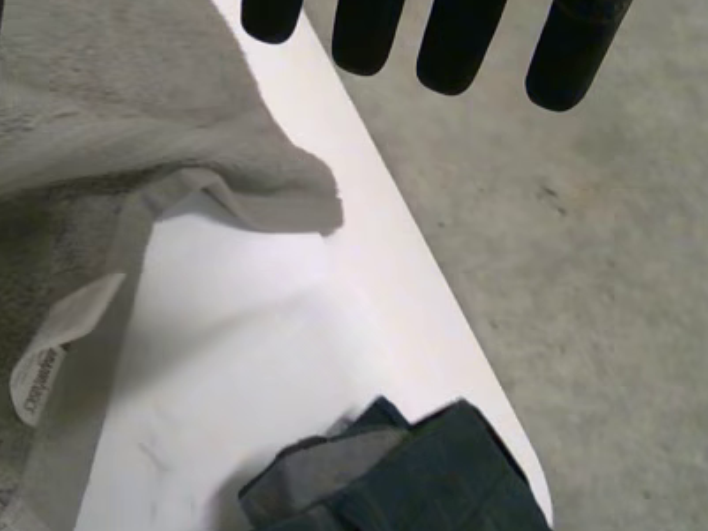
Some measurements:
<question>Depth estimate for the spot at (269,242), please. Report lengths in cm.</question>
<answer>38.7 cm</answer>
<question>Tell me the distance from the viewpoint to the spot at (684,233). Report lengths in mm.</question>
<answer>538 mm</answer>
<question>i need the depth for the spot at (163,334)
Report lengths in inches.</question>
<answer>11.2 in</answer>
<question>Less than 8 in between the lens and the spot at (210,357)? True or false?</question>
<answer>false</answer>
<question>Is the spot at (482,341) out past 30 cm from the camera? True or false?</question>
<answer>true</answer>
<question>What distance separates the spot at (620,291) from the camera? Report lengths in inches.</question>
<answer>22.2 in</answer>
